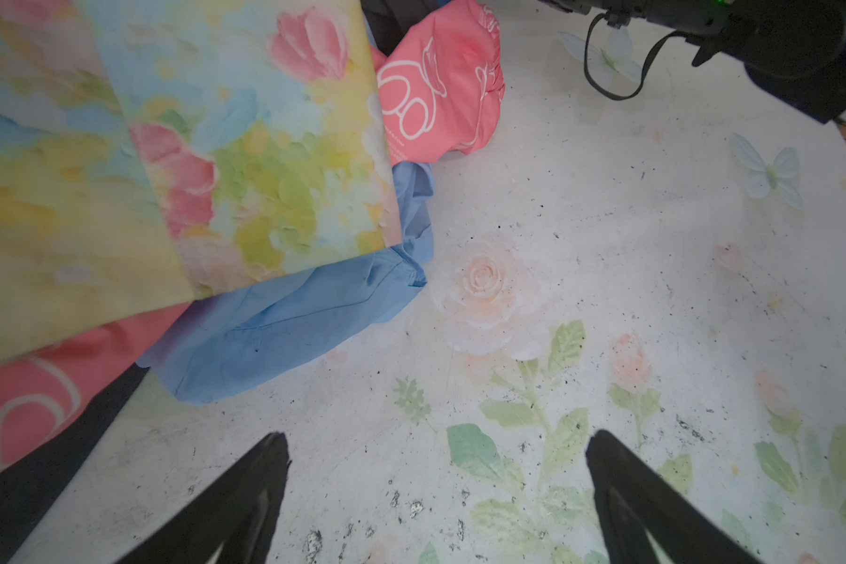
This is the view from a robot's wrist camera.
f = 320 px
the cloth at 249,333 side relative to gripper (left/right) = left
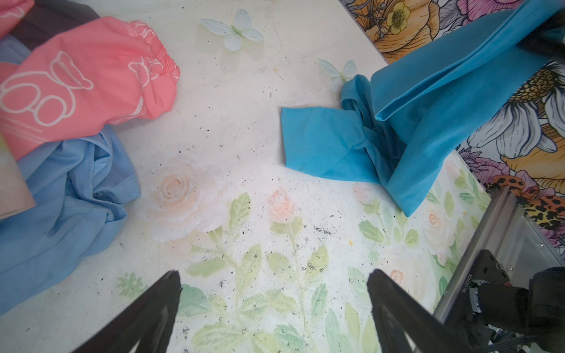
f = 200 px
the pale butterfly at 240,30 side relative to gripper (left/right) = left
